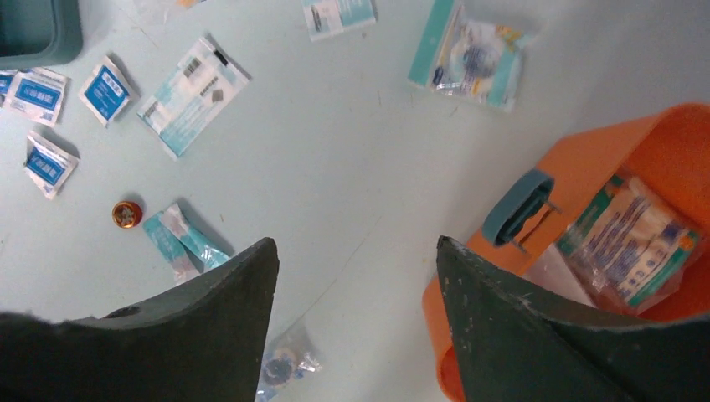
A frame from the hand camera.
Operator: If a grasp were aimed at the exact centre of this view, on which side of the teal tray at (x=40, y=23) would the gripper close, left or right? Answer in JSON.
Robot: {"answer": "right"}
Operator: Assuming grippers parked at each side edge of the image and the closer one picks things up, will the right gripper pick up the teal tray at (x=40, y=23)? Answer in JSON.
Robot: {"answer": "no"}
